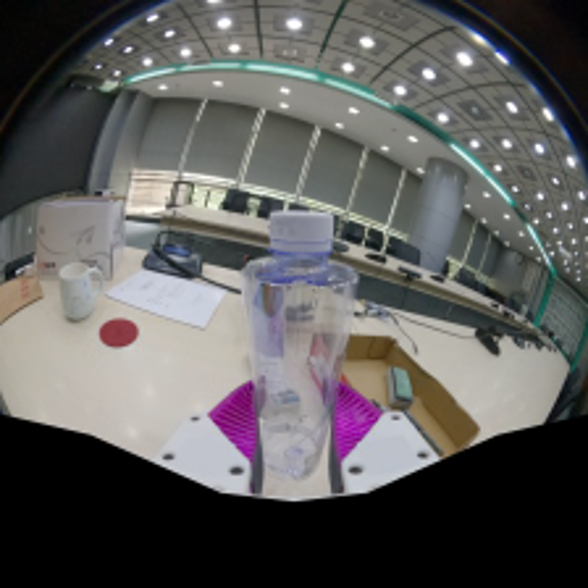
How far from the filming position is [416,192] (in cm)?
556.5

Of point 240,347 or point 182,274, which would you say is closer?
point 240,347

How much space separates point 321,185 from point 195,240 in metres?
3.502

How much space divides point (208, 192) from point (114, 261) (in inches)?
180.79

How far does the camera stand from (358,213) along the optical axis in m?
5.556

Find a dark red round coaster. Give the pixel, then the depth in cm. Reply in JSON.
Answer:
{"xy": [116, 334], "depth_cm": 33.4}

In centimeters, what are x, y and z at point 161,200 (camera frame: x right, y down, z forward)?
(-304.7, -209.2, 425.3)

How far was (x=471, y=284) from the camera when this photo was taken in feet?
11.720

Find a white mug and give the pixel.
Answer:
(82, 290)

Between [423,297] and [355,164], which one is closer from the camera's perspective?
[423,297]

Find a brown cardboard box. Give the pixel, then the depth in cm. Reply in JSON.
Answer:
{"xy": [421, 389], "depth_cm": 41.6}

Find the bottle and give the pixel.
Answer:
(297, 355)

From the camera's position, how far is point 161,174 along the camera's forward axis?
156.58 inches

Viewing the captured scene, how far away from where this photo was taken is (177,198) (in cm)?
420.0

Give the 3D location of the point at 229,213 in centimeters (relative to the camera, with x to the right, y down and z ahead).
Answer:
(-71.5, -85.8, 232.5)

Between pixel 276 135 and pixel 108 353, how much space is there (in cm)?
543.4

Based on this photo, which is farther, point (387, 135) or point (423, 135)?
point (387, 135)

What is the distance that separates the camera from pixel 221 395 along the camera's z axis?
31.8 cm

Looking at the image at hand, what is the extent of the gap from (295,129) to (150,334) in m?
5.492

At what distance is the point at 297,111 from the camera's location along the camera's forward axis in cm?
369.2

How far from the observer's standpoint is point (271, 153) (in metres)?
4.471
